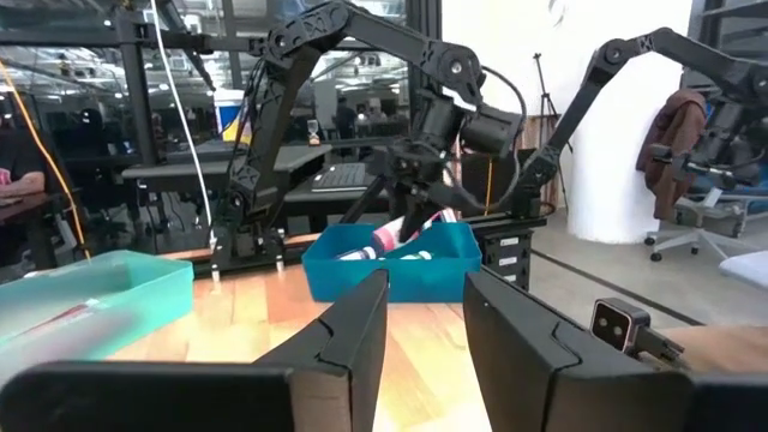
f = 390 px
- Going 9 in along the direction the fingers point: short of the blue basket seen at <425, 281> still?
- yes
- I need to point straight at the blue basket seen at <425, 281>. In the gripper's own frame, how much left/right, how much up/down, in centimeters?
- 4.1 cm to the right; 21.2 cm down
